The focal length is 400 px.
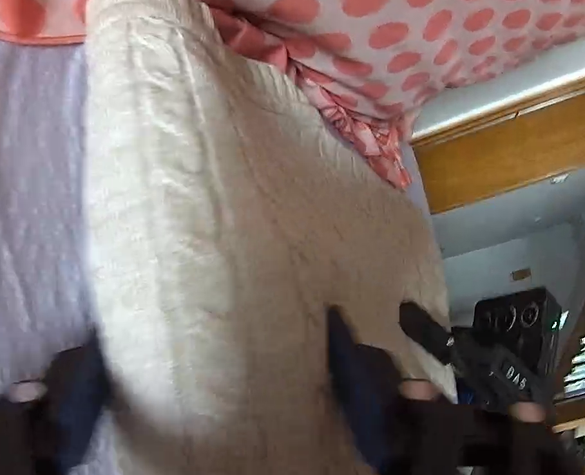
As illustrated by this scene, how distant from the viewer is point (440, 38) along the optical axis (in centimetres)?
24.9

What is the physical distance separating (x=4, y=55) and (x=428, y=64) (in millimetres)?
284

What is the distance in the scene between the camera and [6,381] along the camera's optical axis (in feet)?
0.270

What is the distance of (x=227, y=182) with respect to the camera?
0.107 metres

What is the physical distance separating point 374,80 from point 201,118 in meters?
0.213

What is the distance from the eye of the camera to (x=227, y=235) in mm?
103

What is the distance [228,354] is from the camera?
0.311 feet

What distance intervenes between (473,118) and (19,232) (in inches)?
29.02

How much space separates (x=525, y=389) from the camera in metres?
0.211

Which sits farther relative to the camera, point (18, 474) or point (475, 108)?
point (475, 108)

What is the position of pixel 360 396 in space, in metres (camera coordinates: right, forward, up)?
(0.018, 0.093, -0.039)

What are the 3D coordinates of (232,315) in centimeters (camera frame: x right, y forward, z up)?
(-1.5, 9.9, -2.0)

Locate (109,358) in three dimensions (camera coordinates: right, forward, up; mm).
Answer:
(-47, 95, -33)

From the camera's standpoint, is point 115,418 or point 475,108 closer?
point 115,418

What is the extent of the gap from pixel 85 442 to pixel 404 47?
0.915ft

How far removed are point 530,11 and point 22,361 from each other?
362mm

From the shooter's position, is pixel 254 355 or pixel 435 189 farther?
pixel 435 189

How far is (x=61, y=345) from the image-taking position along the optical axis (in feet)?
0.328

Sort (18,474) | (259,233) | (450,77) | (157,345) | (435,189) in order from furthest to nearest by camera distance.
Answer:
(435,189), (450,77), (259,233), (157,345), (18,474)

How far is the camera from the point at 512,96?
0.605 meters

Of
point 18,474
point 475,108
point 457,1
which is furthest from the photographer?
point 475,108

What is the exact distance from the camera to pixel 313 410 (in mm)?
109

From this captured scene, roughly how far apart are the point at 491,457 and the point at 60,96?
0.162 metres
